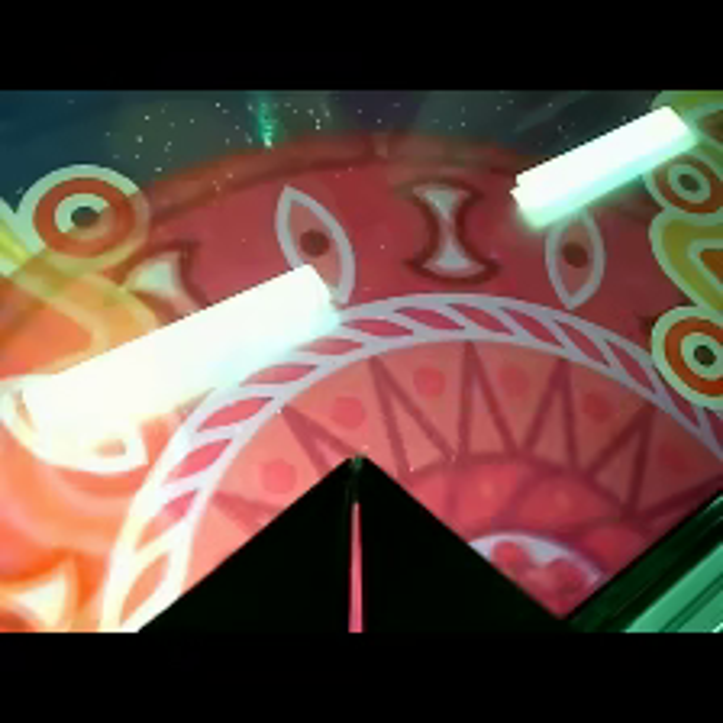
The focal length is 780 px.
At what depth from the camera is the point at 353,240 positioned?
0.556m

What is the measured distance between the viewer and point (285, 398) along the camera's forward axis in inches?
19.44

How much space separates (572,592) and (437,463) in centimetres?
12.0

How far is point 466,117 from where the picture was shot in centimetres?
63.1

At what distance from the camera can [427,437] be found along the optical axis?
507 millimetres

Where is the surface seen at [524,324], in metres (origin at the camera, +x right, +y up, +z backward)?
(0.135, 0.036, -0.560)

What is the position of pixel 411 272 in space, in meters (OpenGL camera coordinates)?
(0.053, 0.072, -0.556)

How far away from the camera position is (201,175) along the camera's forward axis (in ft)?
1.796

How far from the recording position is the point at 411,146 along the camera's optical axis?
1.981 ft

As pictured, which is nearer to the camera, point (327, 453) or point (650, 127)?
point (327, 453)

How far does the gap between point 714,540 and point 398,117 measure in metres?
0.400

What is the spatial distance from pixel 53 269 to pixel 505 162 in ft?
1.163

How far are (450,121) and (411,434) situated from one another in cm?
27.5

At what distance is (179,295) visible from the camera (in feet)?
1.660

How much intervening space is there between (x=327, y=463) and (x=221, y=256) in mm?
159

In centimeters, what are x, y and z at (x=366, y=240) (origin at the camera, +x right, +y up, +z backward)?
(2.1, 9.6, -55.8)

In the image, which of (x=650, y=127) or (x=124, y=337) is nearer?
(x=124, y=337)

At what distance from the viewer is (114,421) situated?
1.516 feet

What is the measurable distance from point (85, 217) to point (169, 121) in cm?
10.3

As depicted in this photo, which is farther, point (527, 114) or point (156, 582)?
point (527, 114)

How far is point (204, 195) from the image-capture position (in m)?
0.542
